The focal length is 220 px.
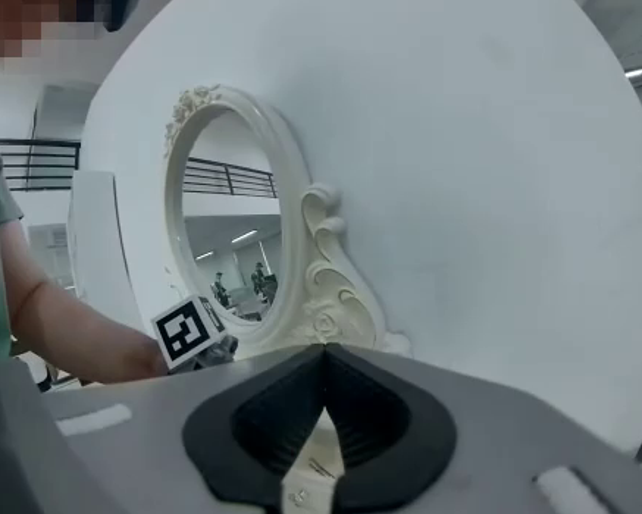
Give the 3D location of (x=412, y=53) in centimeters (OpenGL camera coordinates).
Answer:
(14.8, 32.8, -25.9)

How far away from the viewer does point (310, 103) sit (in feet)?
1.166

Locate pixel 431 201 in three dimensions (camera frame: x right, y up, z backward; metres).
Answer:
(0.169, 0.082, -0.310)

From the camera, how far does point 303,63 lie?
0.340 meters

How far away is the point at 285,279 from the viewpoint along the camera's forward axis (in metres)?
0.415

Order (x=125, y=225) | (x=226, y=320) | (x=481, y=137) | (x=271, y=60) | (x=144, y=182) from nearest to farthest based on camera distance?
(x=481, y=137) → (x=271, y=60) → (x=226, y=320) → (x=144, y=182) → (x=125, y=225)

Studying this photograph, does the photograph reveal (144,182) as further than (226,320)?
Yes

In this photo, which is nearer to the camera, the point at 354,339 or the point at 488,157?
the point at 488,157

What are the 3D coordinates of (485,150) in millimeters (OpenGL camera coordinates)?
(239, 150, -254)

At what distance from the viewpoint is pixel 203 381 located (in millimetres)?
72

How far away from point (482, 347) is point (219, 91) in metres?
0.753

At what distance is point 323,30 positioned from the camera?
30.8 cm

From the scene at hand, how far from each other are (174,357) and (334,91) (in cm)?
45.9

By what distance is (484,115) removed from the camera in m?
0.240

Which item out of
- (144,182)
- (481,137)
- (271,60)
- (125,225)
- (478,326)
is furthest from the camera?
(125,225)

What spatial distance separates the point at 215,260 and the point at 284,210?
333mm

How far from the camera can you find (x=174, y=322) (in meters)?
0.229

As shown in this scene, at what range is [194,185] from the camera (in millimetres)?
594

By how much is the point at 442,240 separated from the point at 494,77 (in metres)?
0.271

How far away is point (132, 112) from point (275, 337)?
128.4 cm

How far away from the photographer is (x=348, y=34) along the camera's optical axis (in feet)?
0.957

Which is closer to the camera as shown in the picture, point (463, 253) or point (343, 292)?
point (463, 253)

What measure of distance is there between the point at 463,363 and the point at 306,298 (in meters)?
0.306
